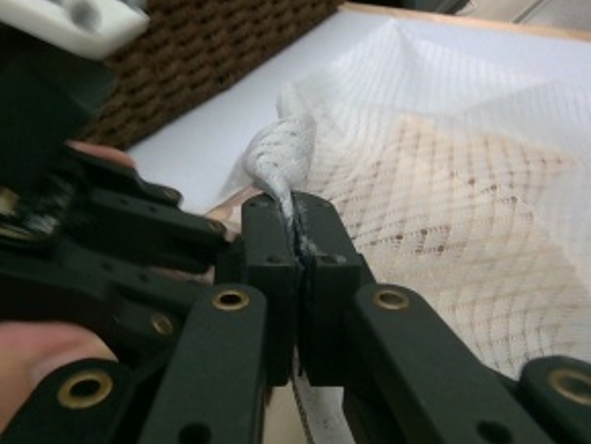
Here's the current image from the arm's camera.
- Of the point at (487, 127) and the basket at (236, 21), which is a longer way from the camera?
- the basket at (236, 21)
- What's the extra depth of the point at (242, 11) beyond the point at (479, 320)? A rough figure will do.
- 17 cm
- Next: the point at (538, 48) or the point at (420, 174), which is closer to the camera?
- the point at (420, 174)
